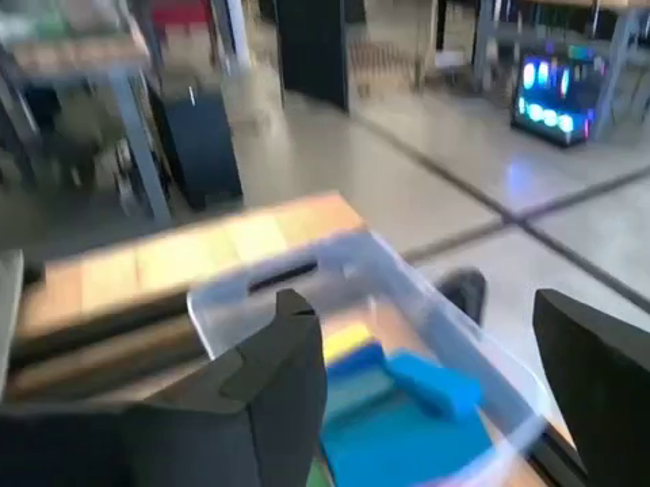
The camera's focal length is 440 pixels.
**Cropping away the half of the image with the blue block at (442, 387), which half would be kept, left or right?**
Left.

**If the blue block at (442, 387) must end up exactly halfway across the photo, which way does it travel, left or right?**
Left.

